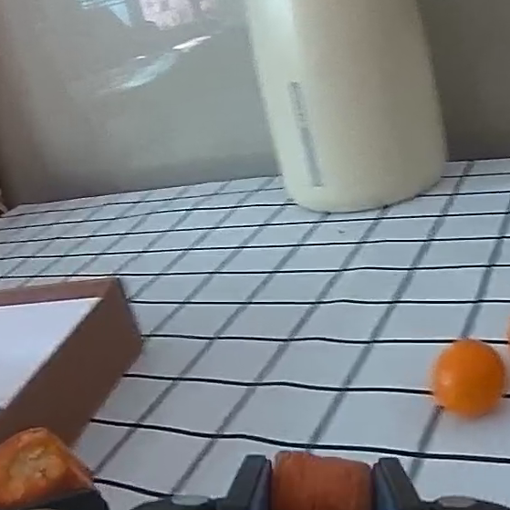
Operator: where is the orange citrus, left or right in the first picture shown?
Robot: Right.
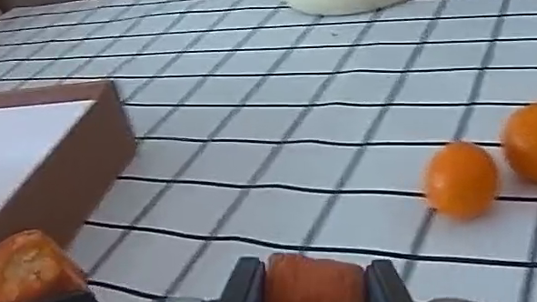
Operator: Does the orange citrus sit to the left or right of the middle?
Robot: Right.
